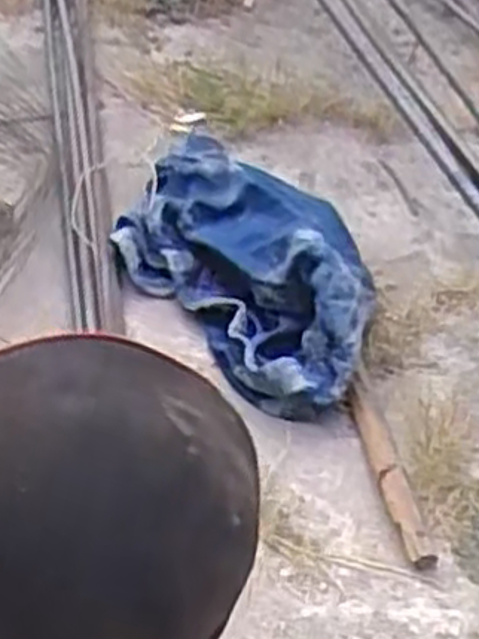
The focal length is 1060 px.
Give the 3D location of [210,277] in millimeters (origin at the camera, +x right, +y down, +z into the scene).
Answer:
(-26, -36, 962)

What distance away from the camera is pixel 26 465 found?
1.035ft

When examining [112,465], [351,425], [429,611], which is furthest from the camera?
[351,425]

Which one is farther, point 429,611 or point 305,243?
point 305,243

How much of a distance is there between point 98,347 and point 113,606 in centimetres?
8.6

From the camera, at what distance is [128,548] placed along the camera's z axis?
0.310 metres

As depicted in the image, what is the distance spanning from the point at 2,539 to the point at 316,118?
1002 millimetres

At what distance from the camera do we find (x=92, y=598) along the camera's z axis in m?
0.311

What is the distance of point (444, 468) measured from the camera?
79.7 cm

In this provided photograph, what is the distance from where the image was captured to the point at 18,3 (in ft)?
5.098

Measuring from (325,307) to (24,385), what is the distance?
53.2cm

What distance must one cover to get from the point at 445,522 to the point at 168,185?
467 mm

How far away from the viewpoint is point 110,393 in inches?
13.01

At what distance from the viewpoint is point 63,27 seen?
1.472 m

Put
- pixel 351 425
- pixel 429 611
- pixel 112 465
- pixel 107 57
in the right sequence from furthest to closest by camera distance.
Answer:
pixel 107 57 > pixel 351 425 > pixel 429 611 > pixel 112 465

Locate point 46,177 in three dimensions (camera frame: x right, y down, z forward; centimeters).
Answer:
(-20.4, -14.8, 113.7)

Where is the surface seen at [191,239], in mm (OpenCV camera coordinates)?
(-44, -71, 968)

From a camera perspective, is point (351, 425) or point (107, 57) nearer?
point (351, 425)

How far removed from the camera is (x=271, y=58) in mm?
1357

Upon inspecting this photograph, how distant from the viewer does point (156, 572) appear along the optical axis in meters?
0.312

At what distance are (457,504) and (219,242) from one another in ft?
1.048

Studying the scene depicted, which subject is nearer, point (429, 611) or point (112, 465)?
point (112, 465)

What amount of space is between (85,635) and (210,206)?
0.711 metres
